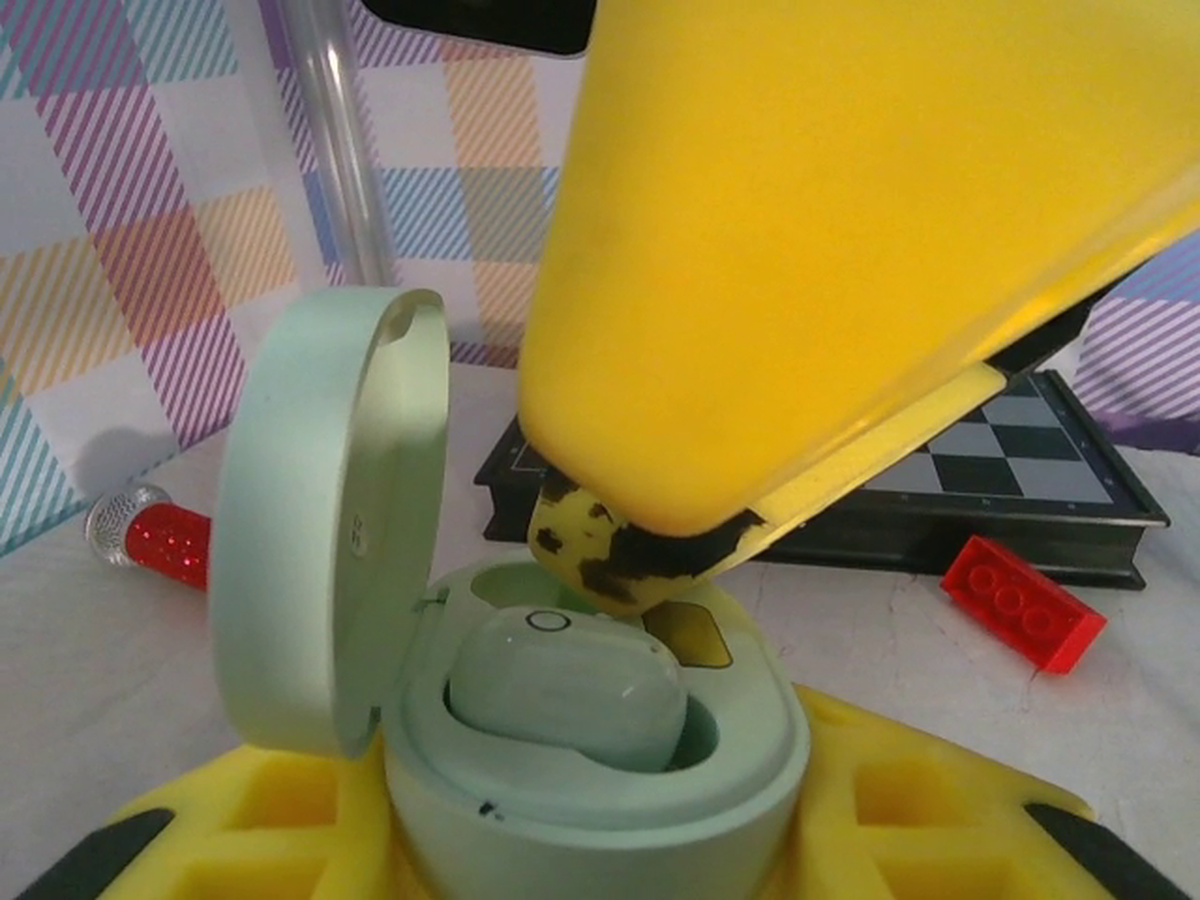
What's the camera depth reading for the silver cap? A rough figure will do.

~42 cm.

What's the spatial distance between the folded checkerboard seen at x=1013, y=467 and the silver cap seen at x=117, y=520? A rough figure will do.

~51 cm.

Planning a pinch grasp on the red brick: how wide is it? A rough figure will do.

~4 cm.

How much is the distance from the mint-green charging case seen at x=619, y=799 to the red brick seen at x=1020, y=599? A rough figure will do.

~35 cm.

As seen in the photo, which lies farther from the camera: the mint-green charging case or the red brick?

The red brick.

